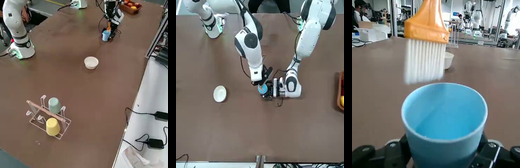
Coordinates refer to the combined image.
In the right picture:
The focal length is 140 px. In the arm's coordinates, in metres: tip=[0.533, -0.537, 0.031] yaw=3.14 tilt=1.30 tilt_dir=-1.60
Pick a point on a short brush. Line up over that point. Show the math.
Short brush: at (426, 40)
Going straight down, the gripper lands at: (446, 130)
Offset right in the image ≈ -0.026 m
Offset up in the image ≈ 0.007 m
Image right, in the arm's axes = (cos(yaw), sin(yaw)) = (cos(3.14), sin(3.14)) = (-1.000, 0.002)
Image up, in the arm's axes = (-sin(yaw), cos(yaw)) = (-0.002, -1.000)
Move = offset right * image right + offset up * image up = -0.026 * (-1.000, 0.002) + 0.007 * (-0.002, -1.000) = (0.026, -0.007) m
New position = tip + move = (0.533, -0.537) + (0.026, -0.007) = (0.559, -0.544) m
Length of the move = sqrt(0.026^2 + (-0.007)^2) = 0.027 m
Lined up before the move (within 0.02 m)? 0.027 >= 0.02, so no
